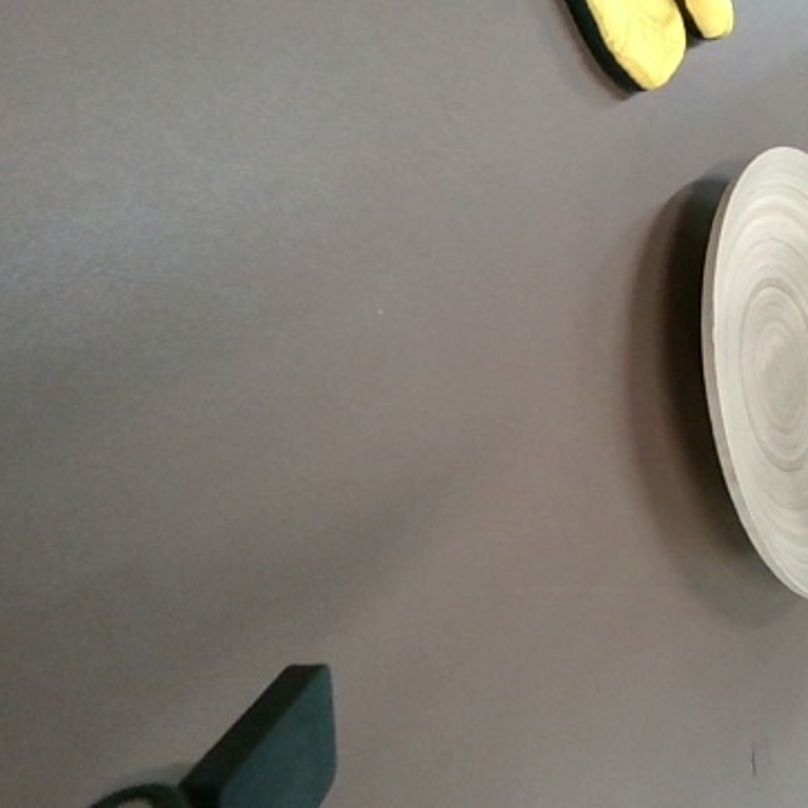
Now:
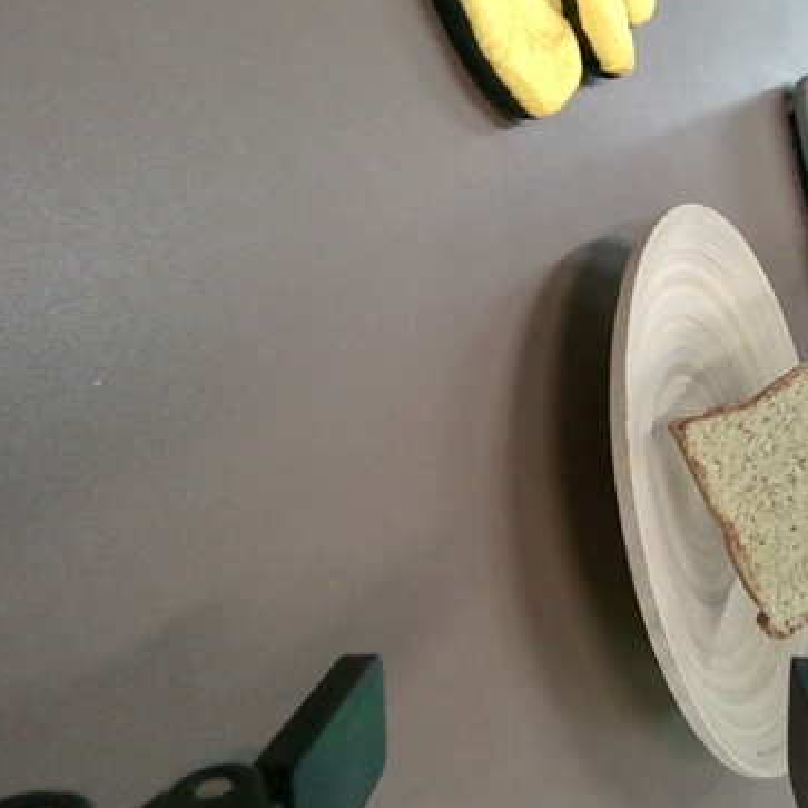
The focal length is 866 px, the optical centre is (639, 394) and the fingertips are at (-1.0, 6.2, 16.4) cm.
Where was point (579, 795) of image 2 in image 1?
[677, 598]
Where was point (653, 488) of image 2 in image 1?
[739, 380]
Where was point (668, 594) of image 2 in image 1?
[749, 460]
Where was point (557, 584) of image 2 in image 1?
[662, 448]
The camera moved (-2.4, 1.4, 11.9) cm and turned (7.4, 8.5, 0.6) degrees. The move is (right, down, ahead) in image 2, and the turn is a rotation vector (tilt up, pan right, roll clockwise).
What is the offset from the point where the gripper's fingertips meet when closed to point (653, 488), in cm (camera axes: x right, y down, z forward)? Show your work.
Same point in image 1: (739, 380)
Lens distortion: small
Without the rotation = (739, 380) rotated by (-7.4, -8.5, -0.6) degrees = (611, 492)
Parallax in x = 611 - 653 = -42 px
Pixels from centre = 611 - 639 = -28 px
Depth = (focal length * move right - pixels from centre * move ahead) / parallax = (866 * (-2.4) - (-28) * 11.9) / (-42) = (-2078.4 - (-333.2)) / (-42) = -1745.2 / (-42) = 41.6 cm
Right of the camera = (x - centre x) * depth / focal length = (653 - 639) * 41.6 / 866 = 0.7 cm
Down from the camera = (y - centre y) * depth / focal length = (488 - 394) * 41.6 / 866 = 4.5 cm
From the fingertips = (right, down, depth) - fingertips = (0.7, 4.5, 41.6) - (-1.0, 6.2, 16.4) = (1.7, -1.7, 25.2) cm
Would closing now pinch that exact spot? no
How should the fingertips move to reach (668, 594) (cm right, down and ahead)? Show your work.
Same point in image 1: (749, 460)
Lens distortion: small
Without the rotation = (749, 460) rotated by (-7.4, -8.5, -0.6) degrees = (622, 573)
Parallax in x = 622 - 668 = -46 px
Pixels from centre = 622 - 639 = -17 px
Depth = (focal length * move right - pixels from centre * move ahead) / parallax = (866 * (-2.4) - (-17) * 11.9) / (-46) = (-2078.4 - (-202.3)) / (-46) = -1876.1 / (-46) = 40.8 cm
Right of the camera = (x - centre x) * depth / focal length = (668 - 639) * 40.8 / 866 = 1.4 cm
Down from the camera = (y - centre y) * depth / focal length = (594 - 394) * 40.8 / 866 = 9.4 cm
From the fingertips = (right, down, depth) - fingertips = (1.4, 9.4, 40.8) - (-1.0, 6.2, 16.4) = (2.4, 3.2, 24.4) cm
Would closing now pinch that exact spot? no
